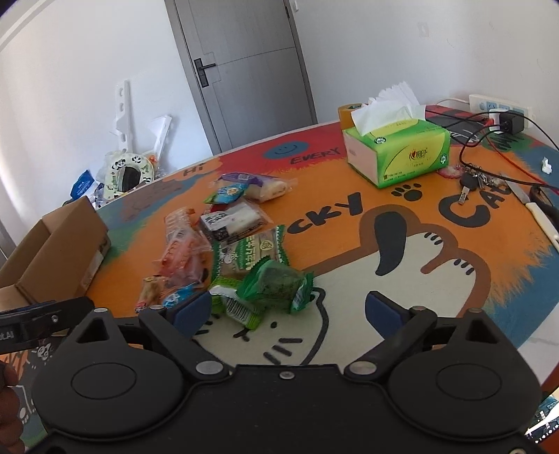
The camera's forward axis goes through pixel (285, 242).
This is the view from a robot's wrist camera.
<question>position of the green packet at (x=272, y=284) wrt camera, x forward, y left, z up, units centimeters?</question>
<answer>(19.5, 1.1, -4.1)</answer>
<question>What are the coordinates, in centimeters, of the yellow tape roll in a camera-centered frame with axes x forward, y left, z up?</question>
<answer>(52.4, -12.7, 25.9)</answer>
